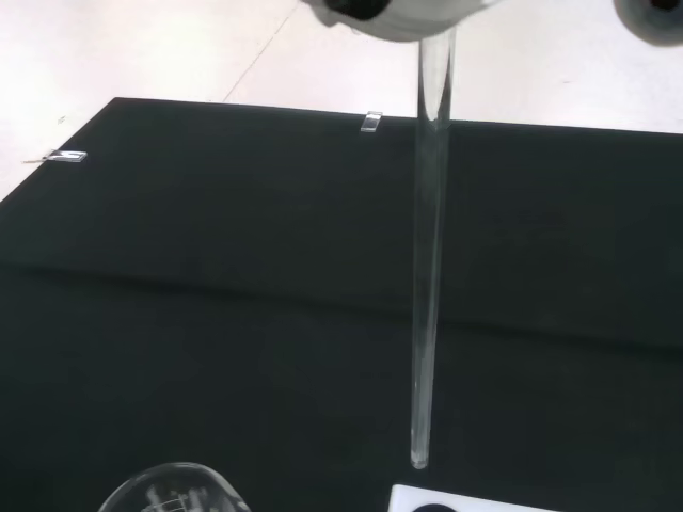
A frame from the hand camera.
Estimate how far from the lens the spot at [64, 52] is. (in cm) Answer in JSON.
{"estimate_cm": 313.3}
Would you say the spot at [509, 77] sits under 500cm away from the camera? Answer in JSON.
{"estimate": true}
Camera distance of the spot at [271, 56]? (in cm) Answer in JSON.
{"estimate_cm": 298.9}
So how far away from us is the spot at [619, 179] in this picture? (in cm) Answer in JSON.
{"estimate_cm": 68.3}
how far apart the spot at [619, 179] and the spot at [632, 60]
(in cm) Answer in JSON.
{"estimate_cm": 239.2}
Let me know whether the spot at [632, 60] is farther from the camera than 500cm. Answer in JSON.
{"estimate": false}
